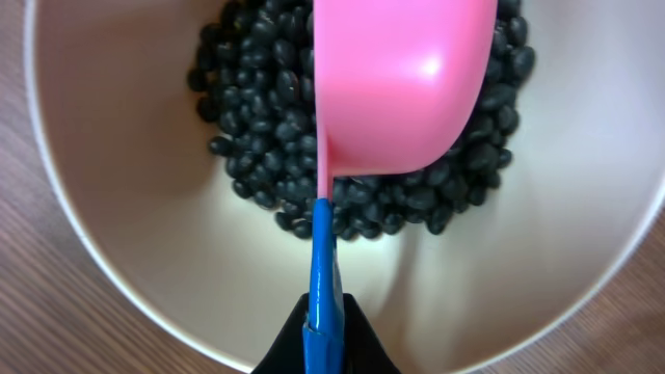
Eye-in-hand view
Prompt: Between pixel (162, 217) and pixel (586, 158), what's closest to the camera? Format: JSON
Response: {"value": "pixel (586, 158)"}

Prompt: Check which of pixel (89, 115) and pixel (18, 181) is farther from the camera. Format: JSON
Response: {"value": "pixel (18, 181)"}

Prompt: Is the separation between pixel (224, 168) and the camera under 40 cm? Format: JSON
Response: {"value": true}

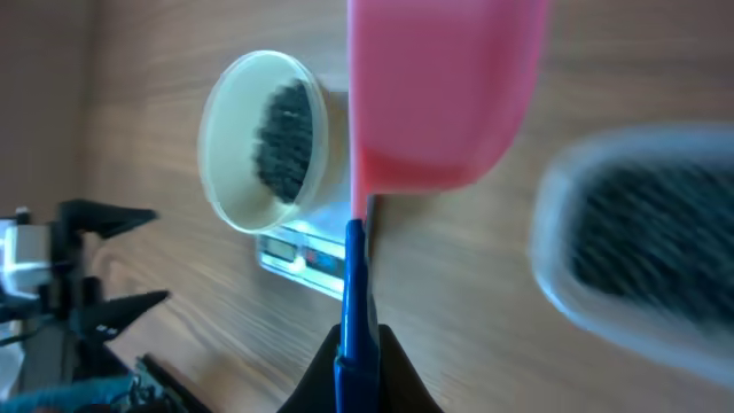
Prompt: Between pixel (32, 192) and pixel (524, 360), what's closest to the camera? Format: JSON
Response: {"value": "pixel (524, 360)"}

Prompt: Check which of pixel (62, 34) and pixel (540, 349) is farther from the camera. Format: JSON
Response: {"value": "pixel (62, 34)"}

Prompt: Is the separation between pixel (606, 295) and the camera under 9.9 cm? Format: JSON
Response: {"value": false}

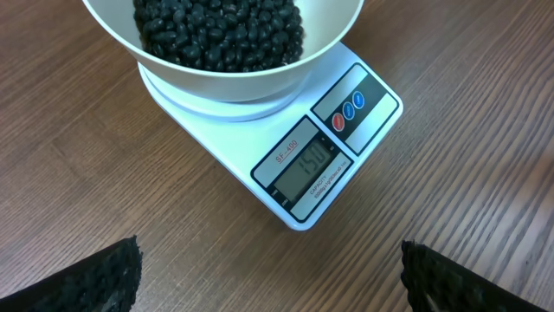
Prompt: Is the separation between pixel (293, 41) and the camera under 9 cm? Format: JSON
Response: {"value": false}

